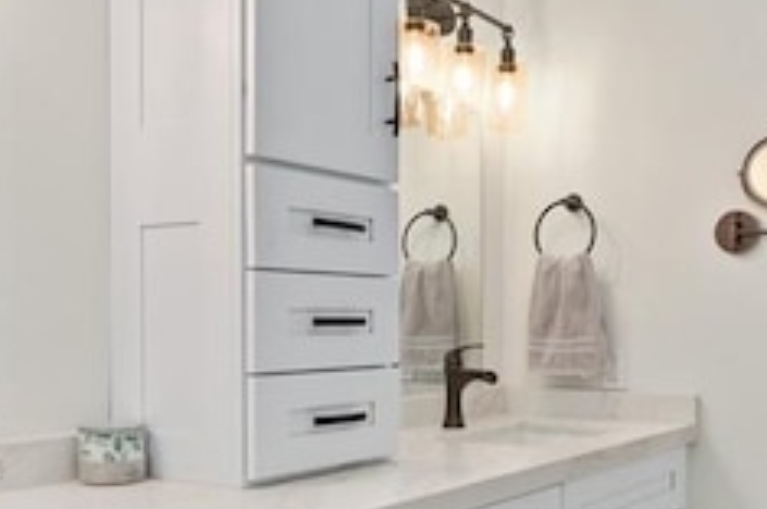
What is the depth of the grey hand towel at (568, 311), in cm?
270.4
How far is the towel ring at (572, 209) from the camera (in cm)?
276.8
